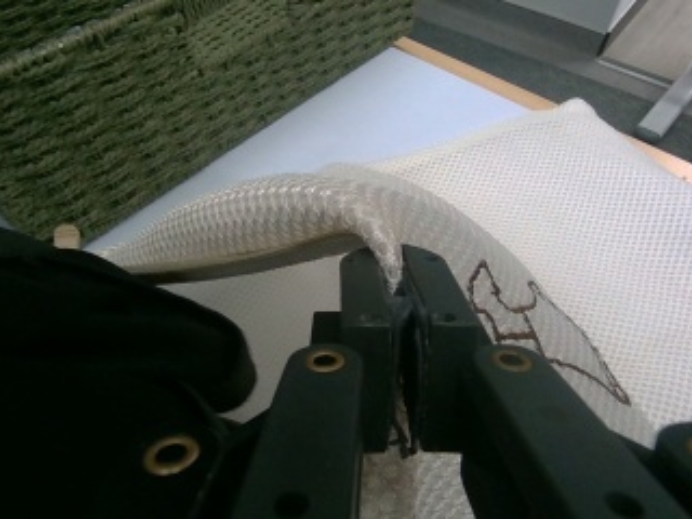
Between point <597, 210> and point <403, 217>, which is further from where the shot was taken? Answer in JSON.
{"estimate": "point <597, 210>"}

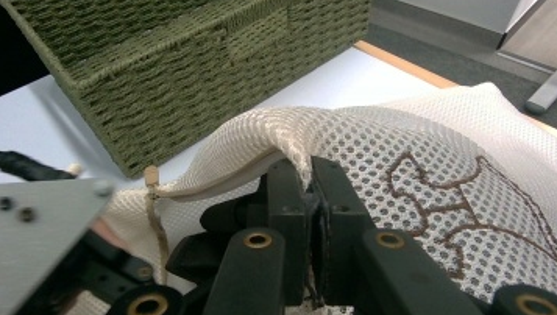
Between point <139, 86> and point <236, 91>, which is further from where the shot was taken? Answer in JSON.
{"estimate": "point <236, 91>"}

